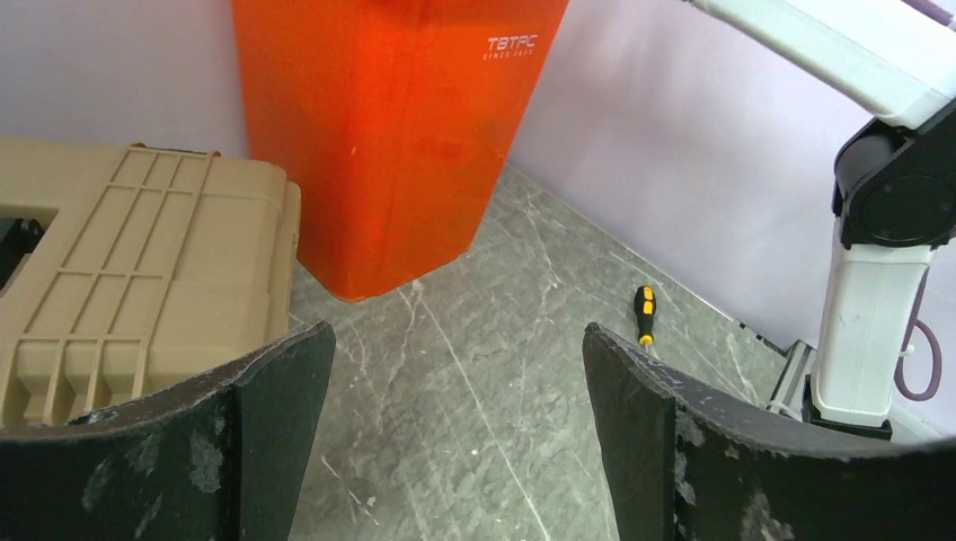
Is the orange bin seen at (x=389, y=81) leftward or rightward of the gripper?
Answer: left
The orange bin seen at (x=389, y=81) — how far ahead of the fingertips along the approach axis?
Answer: approx. 29.3 cm
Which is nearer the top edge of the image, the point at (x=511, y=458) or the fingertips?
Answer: the fingertips
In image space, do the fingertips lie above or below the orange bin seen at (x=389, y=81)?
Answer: below
